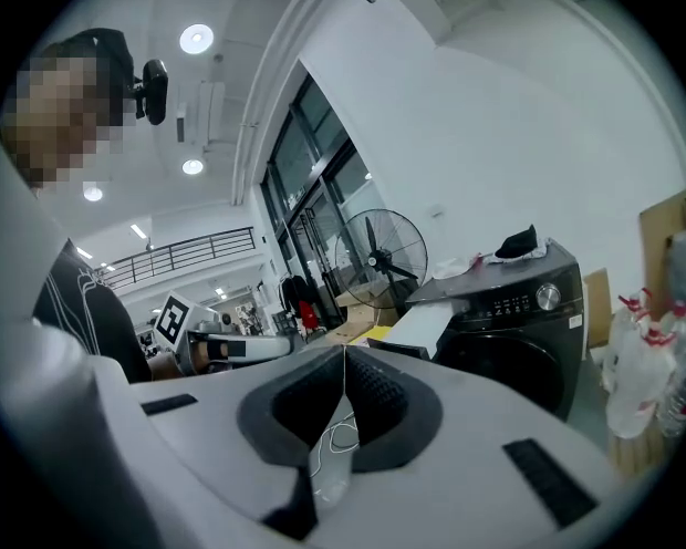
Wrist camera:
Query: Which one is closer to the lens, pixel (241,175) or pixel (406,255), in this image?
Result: pixel (406,255)
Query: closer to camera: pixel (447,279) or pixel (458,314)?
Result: pixel (458,314)
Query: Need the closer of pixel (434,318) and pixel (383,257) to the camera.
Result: pixel (434,318)
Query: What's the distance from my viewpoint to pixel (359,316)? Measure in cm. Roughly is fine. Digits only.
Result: 189
